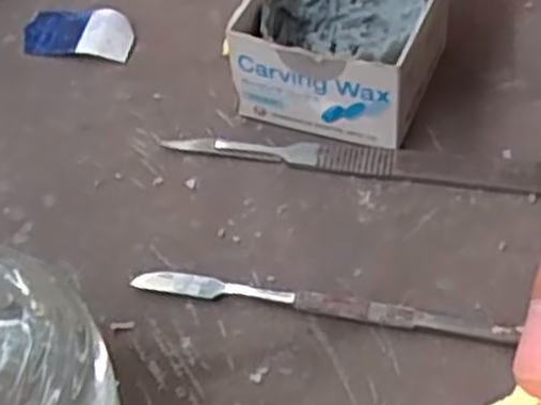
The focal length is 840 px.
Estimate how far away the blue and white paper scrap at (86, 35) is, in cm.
30.1
